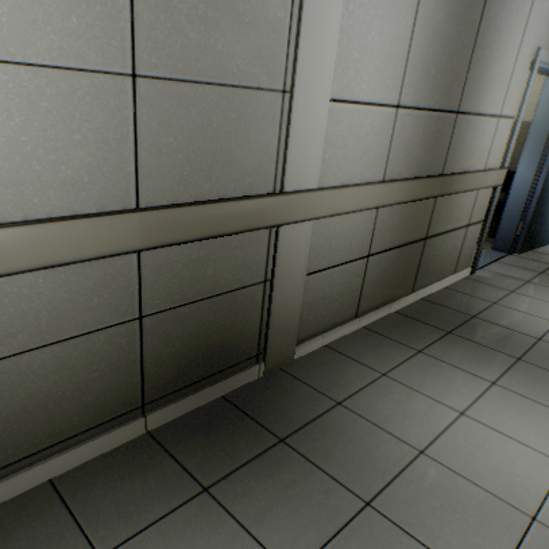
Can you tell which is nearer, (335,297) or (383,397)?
(383,397)

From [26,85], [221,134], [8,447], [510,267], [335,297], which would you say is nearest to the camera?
[26,85]

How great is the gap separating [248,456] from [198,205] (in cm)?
121

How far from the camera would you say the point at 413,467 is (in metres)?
2.12

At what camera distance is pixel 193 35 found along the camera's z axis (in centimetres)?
171

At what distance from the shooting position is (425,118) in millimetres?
3269

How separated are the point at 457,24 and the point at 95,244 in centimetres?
293

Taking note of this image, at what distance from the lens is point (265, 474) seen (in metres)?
1.95

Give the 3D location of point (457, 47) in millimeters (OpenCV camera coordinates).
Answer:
(1254, -1566, 3292)

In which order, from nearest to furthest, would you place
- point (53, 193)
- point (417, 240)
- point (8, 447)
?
point (53, 193)
point (8, 447)
point (417, 240)

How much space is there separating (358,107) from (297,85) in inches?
23.5

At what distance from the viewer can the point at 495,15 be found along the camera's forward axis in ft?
11.7

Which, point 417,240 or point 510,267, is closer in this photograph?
point 417,240

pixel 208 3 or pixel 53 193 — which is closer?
pixel 53 193

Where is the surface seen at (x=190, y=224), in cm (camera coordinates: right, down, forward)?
(-38, -22, 190)

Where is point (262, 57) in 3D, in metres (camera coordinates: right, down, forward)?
(-0.07, -0.96, 1.99)

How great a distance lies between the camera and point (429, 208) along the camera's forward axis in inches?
150

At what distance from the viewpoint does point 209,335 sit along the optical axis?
2.27 metres

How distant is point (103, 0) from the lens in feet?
4.67

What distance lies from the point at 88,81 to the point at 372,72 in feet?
5.75

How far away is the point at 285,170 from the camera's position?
2.29 metres

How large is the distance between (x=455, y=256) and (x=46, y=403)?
4105 mm

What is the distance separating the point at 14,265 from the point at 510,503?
228 centimetres
